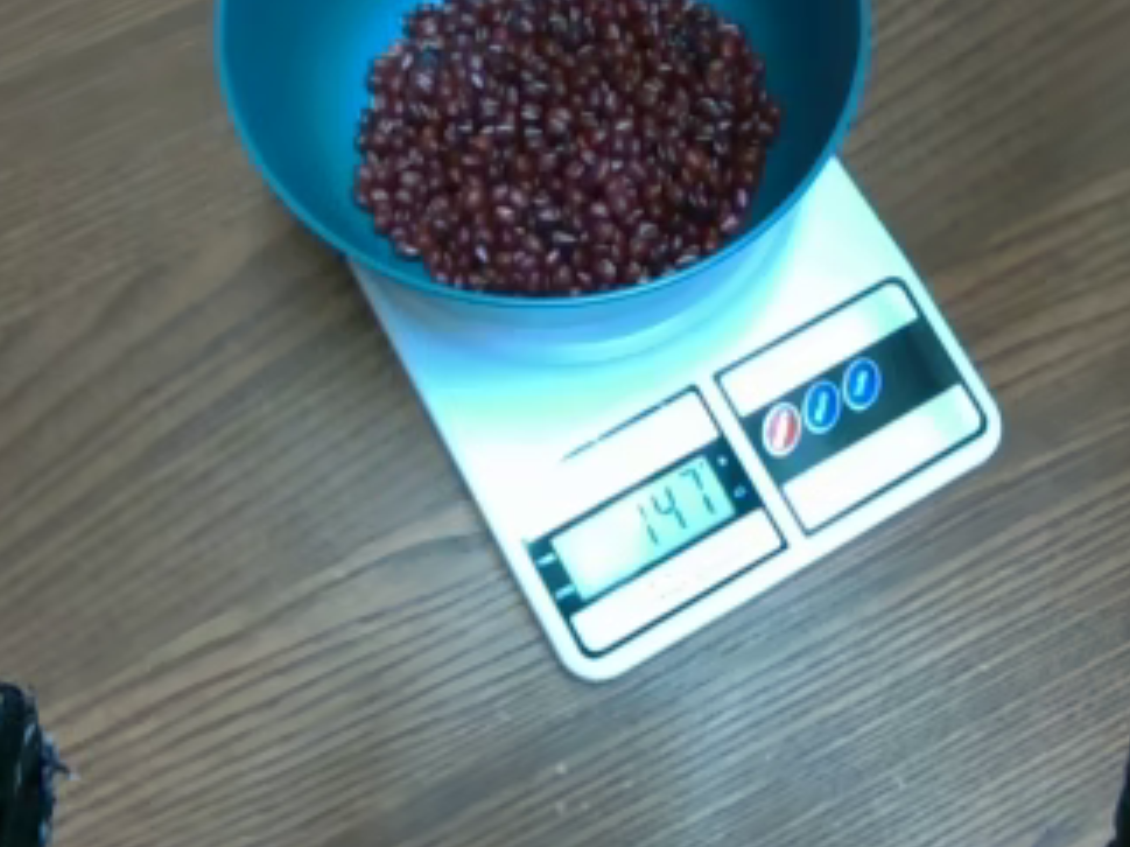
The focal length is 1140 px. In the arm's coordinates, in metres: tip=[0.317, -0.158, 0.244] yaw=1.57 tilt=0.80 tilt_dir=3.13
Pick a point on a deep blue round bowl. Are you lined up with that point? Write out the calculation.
Deep blue round bowl: pixel (267, 33)
Where the gripper would land if lowered straight down: (591, 755)
Offset right in the picture: about -0.090 m
Offset up in the picture: about 0.183 m
Picture right, in the arm's axes = (cos(yaw), sin(yaw)) = (cos(1.57), sin(1.57)) = (0.001, 1.000)
Picture up, in the arm's axes = (-sin(yaw), cos(yaw)) = (-1.000, 0.001)
Move = offset right * picture right + offset up * picture up = -0.090 * (0.001, 1.000) + 0.183 * (-1.000, 0.001) = (-0.183, -0.090) m
Target = tip + move = (0.317, -0.158) + (-0.183, -0.090) = (0.134, -0.248) m
Distance to move = sqrt((-0.183)^2 + (-0.090)^2) = 0.204 m
Lined up (within 0.02 m)? 0.204 >= 0.02, so no
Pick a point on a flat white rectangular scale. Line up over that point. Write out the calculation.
Flat white rectangular scale: pixel (669, 505)
Where the gripper would land if lowered straight down: (591, 755)
Offset right in the picture: about 0.022 m
Offset up in the picture: about 0.070 m
Picture right, in the arm's axes = (cos(yaw), sin(yaw)) = (cos(1.57), sin(1.57)) = (0.001, 1.000)
Picture up, in the arm's axes = (-sin(yaw), cos(yaw)) = (-1.000, 0.001)
Move = offset right * picture right + offset up * picture up = 0.022 * (0.001, 1.000) + 0.070 * (-1.000, 0.001) = (-0.070, 0.022) m
Target = tip + move = (0.317, -0.158) + (-0.070, 0.022) = (0.247, -0.136) m
Distance to move = sqrt((-0.070)^2 + 0.022^2) = 0.073 m
Already lined up (within 0.02 m)? 0.073 >= 0.02, so no
